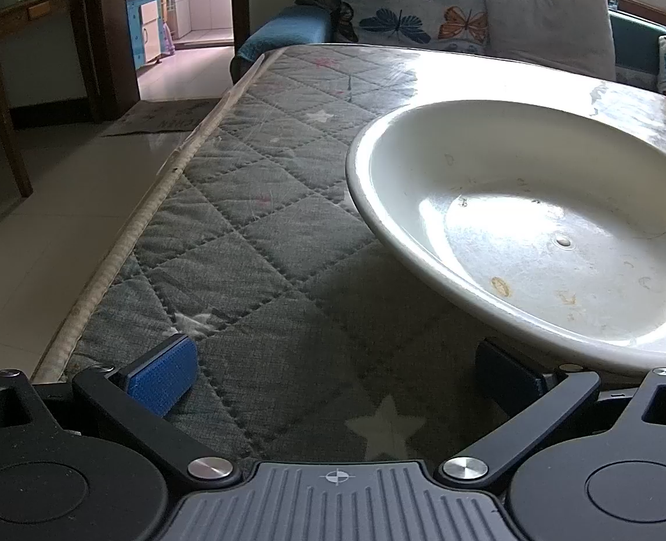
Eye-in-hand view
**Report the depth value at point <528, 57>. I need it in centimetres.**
145.8 centimetres from the camera.

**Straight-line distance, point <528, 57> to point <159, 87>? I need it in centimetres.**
I get 210.6 centimetres.

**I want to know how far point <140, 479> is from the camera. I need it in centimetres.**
5.7 centimetres.

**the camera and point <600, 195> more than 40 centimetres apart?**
No

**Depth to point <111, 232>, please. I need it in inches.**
Around 52.2 inches.

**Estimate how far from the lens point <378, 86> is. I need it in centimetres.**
39.7 centimetres.

